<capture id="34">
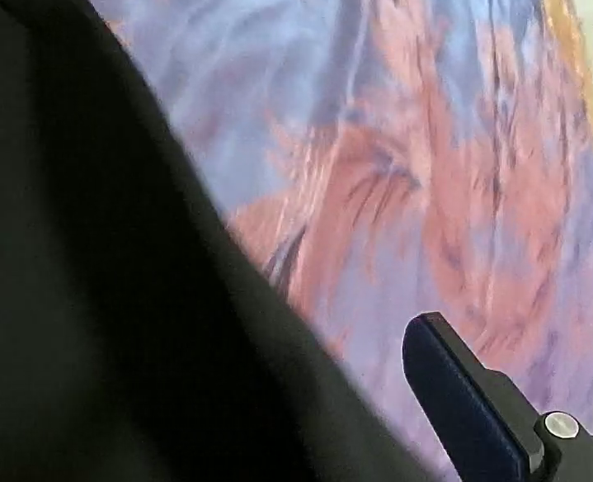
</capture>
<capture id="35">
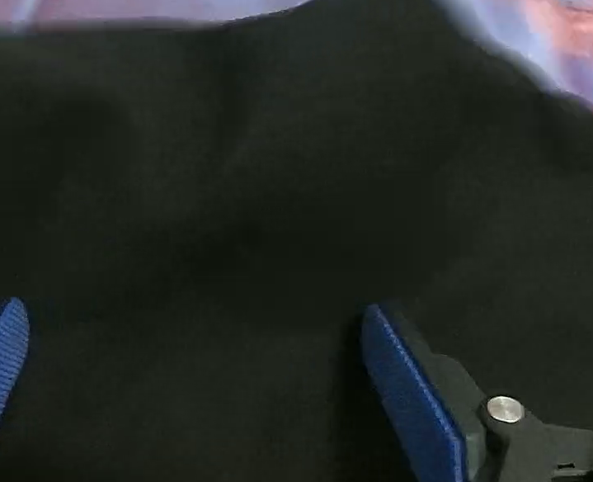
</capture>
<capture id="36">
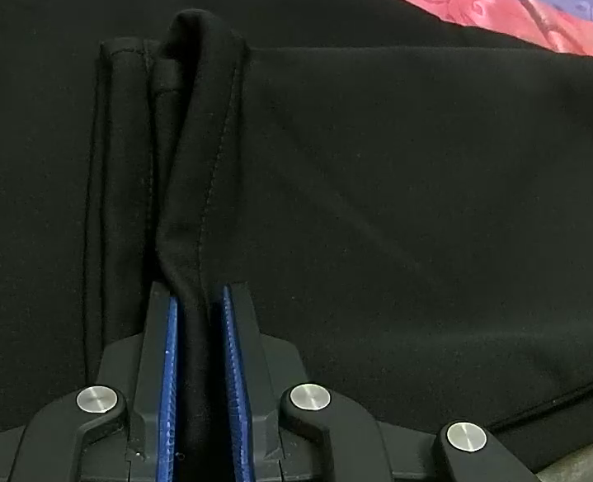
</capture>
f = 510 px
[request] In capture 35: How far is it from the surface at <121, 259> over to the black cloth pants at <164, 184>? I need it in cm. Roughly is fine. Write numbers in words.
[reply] Two centimetres
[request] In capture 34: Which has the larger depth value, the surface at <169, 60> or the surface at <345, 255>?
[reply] The surface at <345, 255>
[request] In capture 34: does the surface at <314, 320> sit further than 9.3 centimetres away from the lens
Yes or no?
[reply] Yes
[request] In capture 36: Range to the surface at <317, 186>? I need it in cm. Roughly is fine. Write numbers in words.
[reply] Fourteen centimetres
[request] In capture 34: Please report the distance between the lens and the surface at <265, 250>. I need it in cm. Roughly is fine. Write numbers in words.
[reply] Twenty centimetres
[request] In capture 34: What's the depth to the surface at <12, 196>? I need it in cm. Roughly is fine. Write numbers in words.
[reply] Twelve centimetres
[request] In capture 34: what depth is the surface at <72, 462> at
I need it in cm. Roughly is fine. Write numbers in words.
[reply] Thirteen centimetres
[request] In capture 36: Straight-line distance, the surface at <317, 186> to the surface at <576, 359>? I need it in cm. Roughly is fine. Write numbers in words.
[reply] Ten centimetres
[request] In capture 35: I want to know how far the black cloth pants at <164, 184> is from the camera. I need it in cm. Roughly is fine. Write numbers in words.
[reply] Eleven centimetres
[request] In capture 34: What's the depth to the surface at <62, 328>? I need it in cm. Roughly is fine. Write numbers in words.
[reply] Thirteen centimetres
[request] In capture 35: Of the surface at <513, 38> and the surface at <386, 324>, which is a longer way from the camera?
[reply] The surface at <513, 38>
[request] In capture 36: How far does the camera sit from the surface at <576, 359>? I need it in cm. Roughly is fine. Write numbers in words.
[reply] Fourteen centimetres
